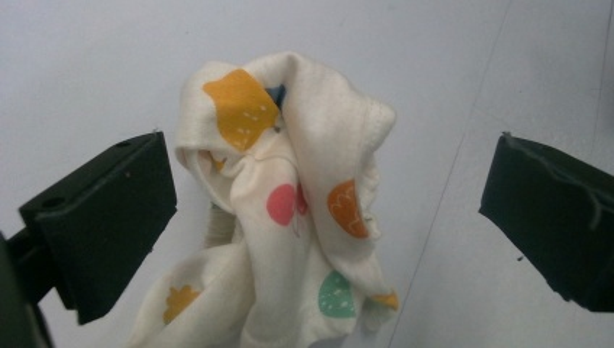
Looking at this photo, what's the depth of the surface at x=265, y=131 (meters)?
0.123 m
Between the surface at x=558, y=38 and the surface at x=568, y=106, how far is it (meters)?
0.072 m
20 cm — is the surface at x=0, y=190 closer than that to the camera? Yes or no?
yes
